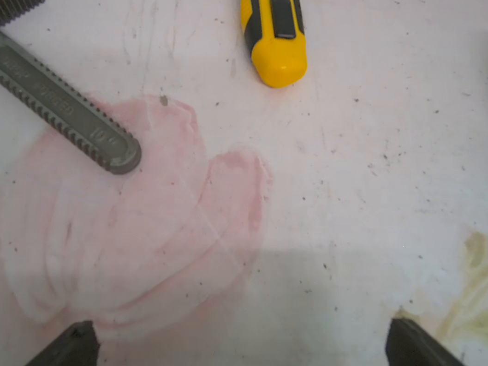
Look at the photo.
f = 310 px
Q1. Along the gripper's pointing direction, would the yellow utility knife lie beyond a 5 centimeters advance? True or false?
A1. True.

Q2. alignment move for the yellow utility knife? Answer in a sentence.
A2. Jog 1.6 centimeters right and 8.6 centimeters up.

